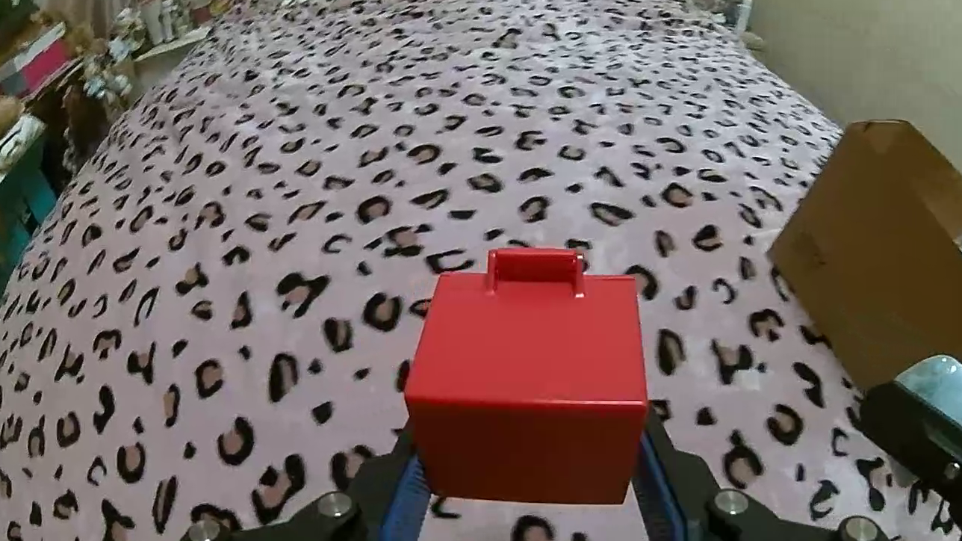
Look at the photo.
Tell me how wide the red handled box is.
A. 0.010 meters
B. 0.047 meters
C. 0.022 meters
B. 0.047 meters
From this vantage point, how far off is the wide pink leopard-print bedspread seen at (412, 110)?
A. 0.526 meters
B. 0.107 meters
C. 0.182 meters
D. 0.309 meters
A. 0.526 meters
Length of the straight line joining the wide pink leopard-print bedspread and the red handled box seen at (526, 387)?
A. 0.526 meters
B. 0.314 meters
A. 0.526 meters
